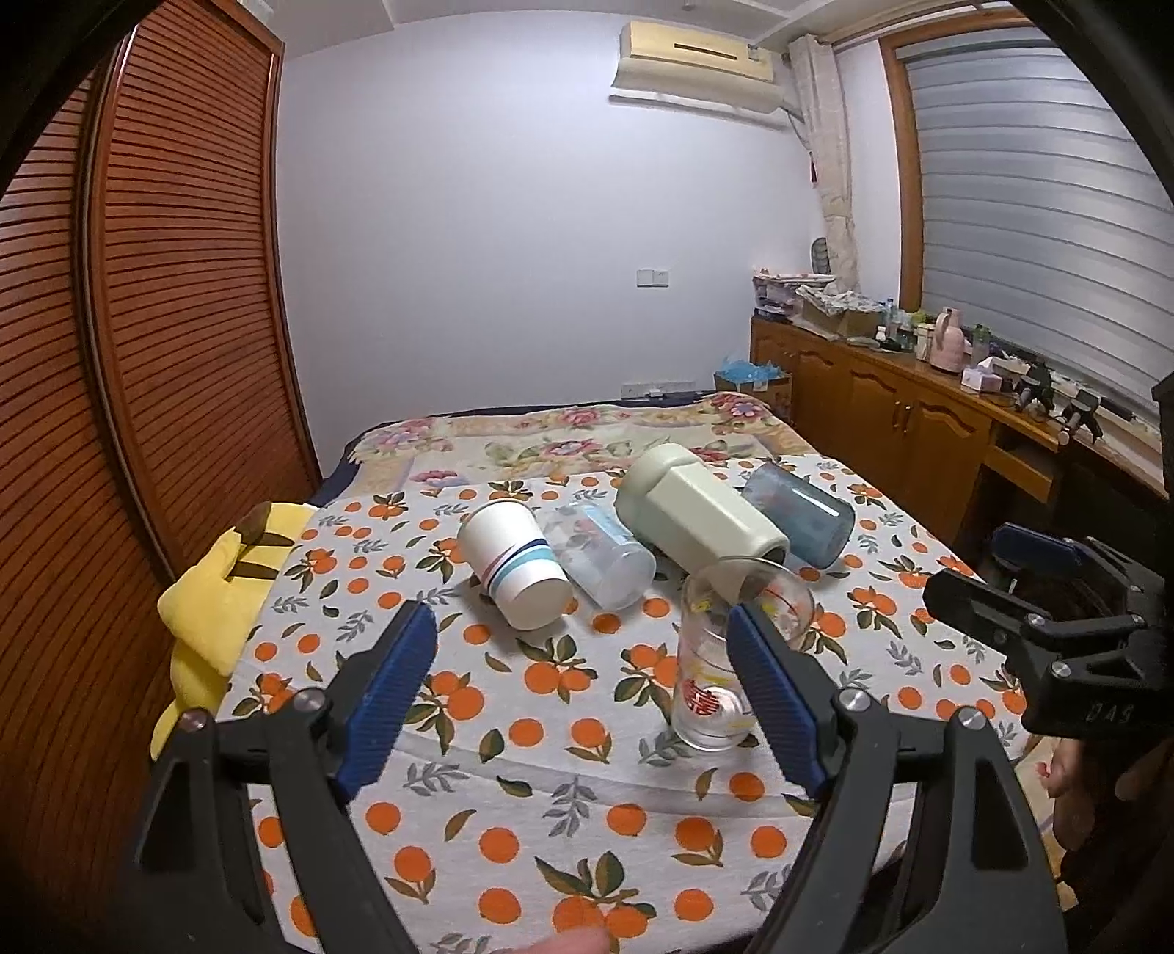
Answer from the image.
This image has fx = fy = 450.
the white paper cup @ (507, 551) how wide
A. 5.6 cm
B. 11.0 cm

A

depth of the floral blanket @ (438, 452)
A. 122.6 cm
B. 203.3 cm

A

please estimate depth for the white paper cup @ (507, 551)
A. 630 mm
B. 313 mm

B

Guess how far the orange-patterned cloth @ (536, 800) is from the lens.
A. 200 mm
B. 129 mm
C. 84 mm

A

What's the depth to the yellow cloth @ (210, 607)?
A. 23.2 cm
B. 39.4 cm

B

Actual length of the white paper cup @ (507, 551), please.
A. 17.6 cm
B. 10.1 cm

B

